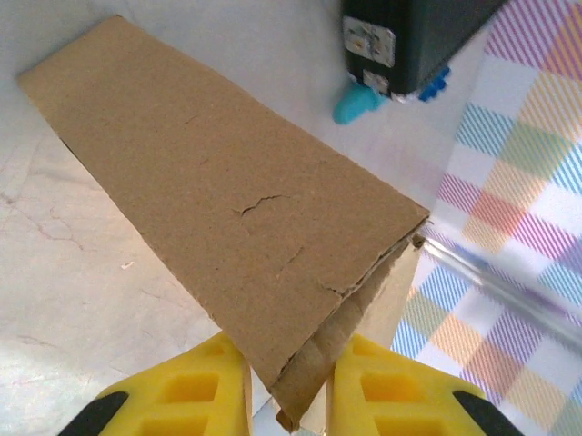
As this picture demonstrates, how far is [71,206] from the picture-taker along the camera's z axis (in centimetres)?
19.1

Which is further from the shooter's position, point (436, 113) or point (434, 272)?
point (434, 272)

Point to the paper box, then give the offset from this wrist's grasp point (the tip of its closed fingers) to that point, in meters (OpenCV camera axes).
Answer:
[228, 191], offset (-0.016, -0.042, 0.000)

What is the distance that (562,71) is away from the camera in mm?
466

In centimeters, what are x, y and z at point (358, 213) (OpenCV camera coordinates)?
(1.7, -0.1, 8.3)

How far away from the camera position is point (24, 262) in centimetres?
18.9

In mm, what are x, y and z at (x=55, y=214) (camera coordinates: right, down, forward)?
(-122, -2, 187)

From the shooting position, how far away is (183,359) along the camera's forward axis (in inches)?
2.98

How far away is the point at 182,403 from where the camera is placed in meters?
0.06

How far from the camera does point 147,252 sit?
251 millimetres

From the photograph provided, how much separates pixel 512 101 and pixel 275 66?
467 millimetres

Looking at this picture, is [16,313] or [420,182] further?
[420,182]

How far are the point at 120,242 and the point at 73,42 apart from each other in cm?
12.1

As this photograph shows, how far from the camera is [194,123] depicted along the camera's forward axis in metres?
0.11

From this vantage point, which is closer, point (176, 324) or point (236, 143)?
point (236, 143)

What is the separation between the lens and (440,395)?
62mm

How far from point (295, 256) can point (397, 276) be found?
0.083 ft

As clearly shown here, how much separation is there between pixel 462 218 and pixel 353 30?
663 mm
